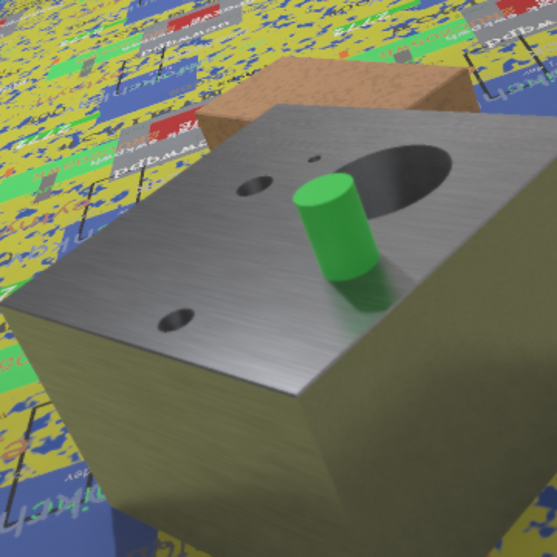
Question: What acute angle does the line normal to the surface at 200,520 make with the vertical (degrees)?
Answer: 90 deg.

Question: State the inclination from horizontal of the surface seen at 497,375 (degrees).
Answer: 90 deg.

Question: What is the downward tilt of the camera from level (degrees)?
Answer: 27 deg.

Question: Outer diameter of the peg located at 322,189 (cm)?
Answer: 1.4 centimetres.

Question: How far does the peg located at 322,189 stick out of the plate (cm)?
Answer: 2.0 centimetres.

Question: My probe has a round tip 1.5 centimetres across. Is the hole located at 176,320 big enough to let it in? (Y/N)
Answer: N.

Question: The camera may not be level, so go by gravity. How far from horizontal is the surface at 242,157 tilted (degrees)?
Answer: 0 deg.

